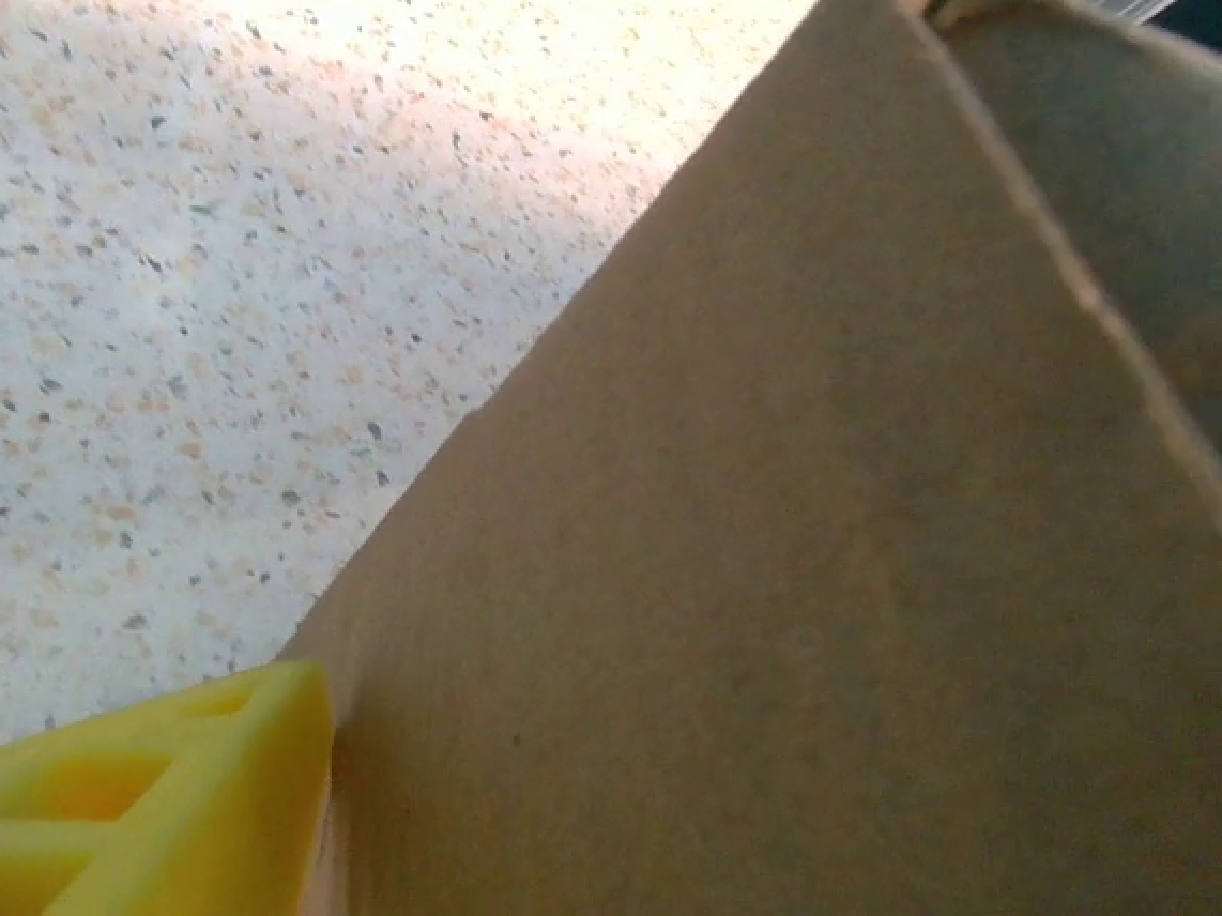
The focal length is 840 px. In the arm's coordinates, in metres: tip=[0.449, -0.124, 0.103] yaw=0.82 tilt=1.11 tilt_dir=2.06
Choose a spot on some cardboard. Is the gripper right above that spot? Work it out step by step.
Cardboard: at (801, 596)
Spot straight below the gripper: (298, 780)
Error right in the picture: about -0.014 m (as if seen from straight overhead; perspective puts the point's pixel right of the landing spot)
Error up in the picture: about -0.003 m
Picture right, in the arm's axes = (cos(yaw), sin(yaw)) = (cos(0.82), sin(0.82)) = (0.682, 0.731)
Picture up, in the arm's axes = (-sin(yaw), cos(yaw)) = (-0.731, 0.682)
Move = error right * picture right + error up * picture up = -0.014 * (0.682, 0.731) + (-0.003) * (-0.731, 0.682) = (-0.007, -0.012) m
Target = tip + move = (0.449, -0.124) + (-0.007, -0.012) = (0.442, -0.136) m
Length of the move = sqrt((-0.007)^2 + (-0.012)^2) = 0.014 m
Lined up (within 0.02 m)? 0.014 < 0.02, so yes
